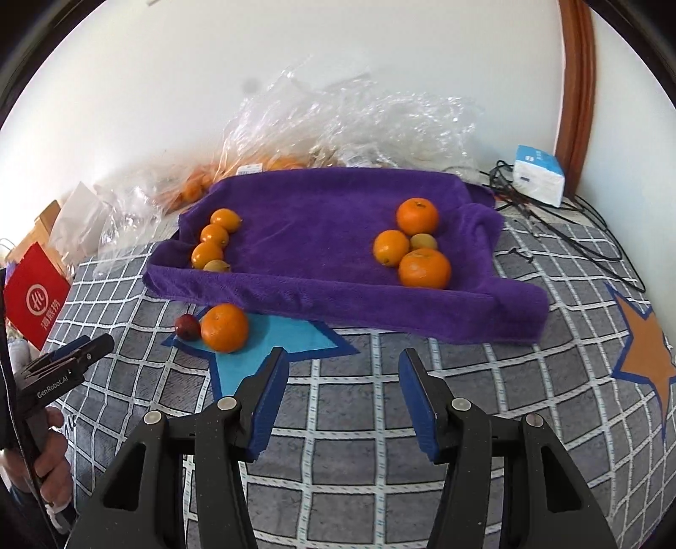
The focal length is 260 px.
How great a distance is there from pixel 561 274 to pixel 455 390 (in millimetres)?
183

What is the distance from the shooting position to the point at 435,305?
0.542 ft

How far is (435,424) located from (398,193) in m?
0.289

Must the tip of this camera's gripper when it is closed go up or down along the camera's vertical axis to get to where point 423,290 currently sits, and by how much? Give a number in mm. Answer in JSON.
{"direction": "up", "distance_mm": 35}

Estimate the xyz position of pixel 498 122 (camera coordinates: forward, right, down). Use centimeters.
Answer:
(36.2, 30.0, -31.9)

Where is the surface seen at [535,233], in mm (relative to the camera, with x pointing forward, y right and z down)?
(252, 236, -66)

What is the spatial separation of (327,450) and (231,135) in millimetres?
471

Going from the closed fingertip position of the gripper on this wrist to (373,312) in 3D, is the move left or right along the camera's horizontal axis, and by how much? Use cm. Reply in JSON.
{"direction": "right", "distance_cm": 2.0}

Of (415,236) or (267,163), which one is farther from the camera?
(267,163)

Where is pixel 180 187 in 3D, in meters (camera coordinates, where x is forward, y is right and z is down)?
(0.341, -0.265, -0.162)

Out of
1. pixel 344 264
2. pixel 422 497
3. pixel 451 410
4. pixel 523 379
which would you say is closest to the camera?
pixel 451 410

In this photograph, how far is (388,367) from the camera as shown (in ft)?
0.559

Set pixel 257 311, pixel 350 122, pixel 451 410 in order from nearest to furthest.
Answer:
pixel 451 410 → pixel 257 311 → pixel 350 122

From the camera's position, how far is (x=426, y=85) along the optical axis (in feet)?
1.102

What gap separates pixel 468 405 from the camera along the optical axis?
0.072 m

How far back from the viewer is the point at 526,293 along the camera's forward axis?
152 millimetres

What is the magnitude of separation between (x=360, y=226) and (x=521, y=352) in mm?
200

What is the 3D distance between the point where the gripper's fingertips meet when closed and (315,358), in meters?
0.058

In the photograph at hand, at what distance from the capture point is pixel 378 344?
183 mm

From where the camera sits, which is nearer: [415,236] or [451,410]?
[451,410]

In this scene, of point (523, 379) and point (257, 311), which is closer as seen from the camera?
point (523, 379)

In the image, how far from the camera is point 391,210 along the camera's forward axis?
28.5 centimetres

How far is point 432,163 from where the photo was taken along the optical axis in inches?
14.18

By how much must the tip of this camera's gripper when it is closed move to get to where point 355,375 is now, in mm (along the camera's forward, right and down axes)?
(40, 7, 23)

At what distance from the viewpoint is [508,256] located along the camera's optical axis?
0.736 ft

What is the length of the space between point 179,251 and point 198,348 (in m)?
0.130

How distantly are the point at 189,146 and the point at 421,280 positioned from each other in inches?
20.69
